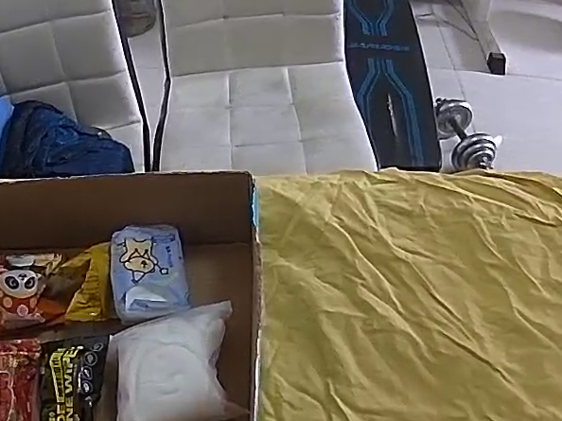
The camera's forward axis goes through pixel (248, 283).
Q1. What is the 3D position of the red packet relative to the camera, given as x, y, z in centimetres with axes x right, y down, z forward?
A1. -22.6, 9.3, 50.5

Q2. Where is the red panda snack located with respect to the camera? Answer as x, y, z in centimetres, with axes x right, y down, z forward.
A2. -22.2, 0.0, 53.6

